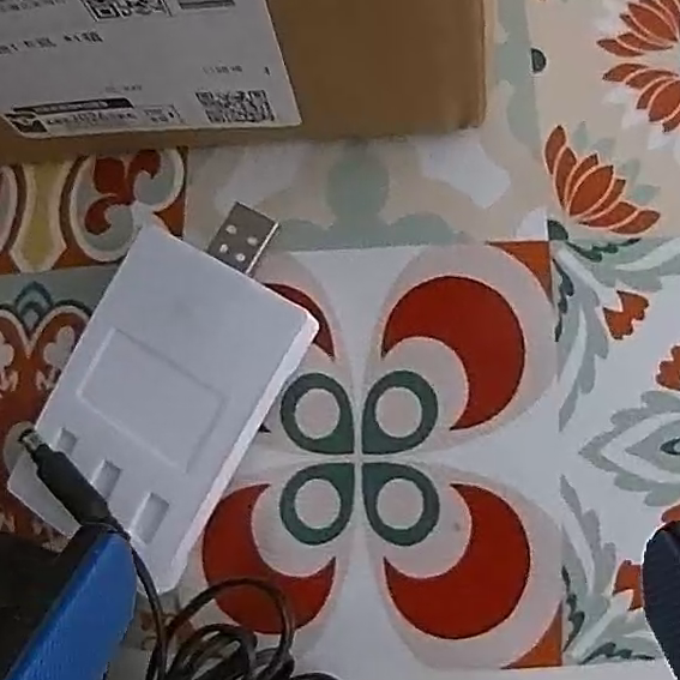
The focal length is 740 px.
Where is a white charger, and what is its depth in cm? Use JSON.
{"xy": [173, 377], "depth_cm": 16.0}
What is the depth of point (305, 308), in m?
0.18
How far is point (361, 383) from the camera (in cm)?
17.1
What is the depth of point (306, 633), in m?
0.16
